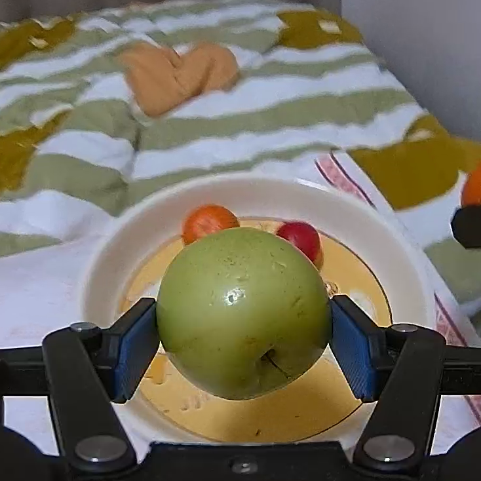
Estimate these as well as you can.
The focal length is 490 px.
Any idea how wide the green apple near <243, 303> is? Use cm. roughly 4.9 centimeters
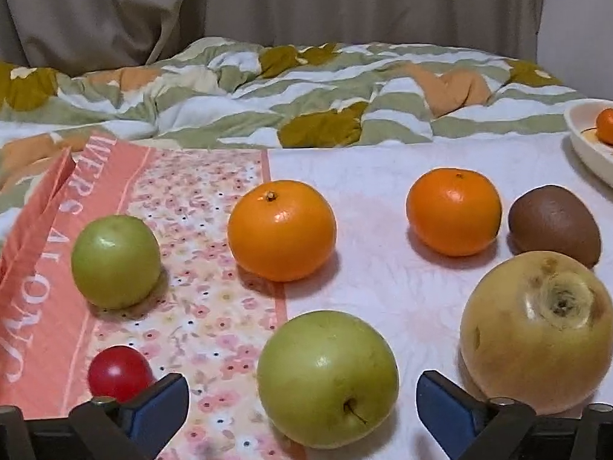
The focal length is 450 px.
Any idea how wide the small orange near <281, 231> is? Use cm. roughly 5.7 centimeters
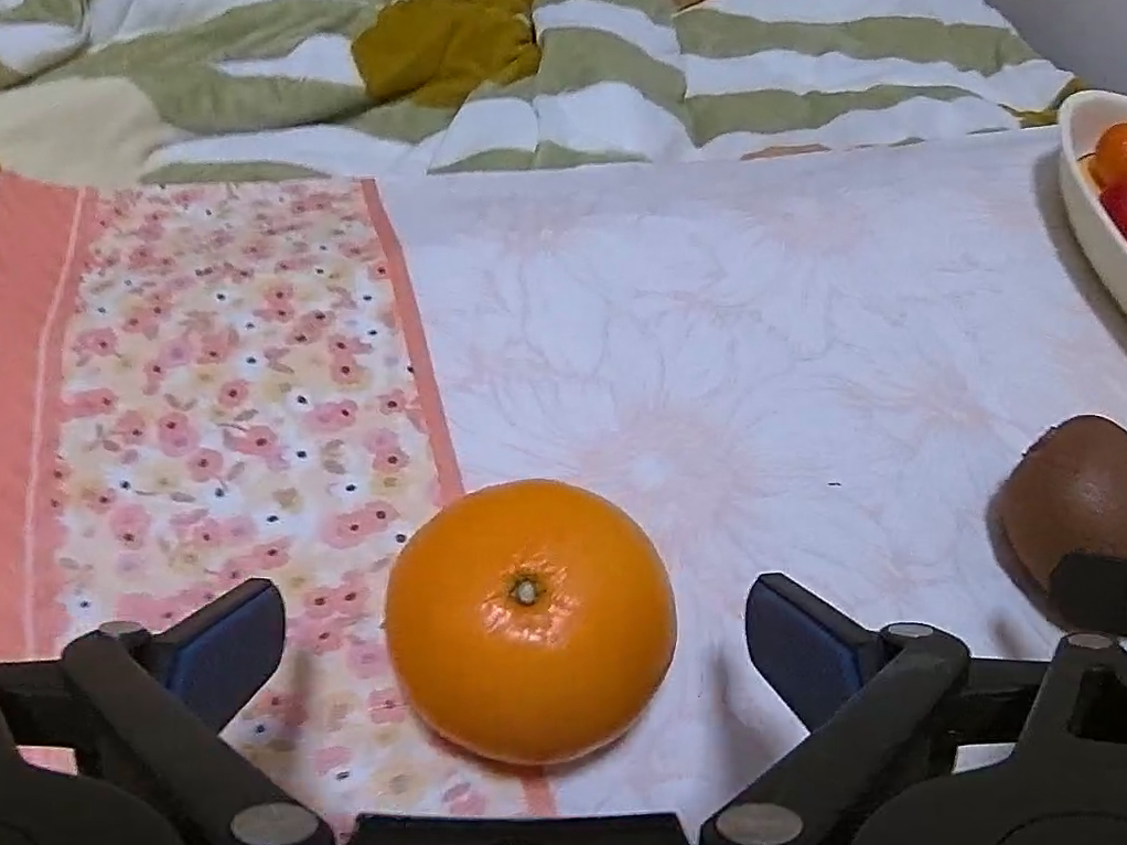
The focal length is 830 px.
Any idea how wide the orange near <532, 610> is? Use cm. roughly 5.6 centimeters
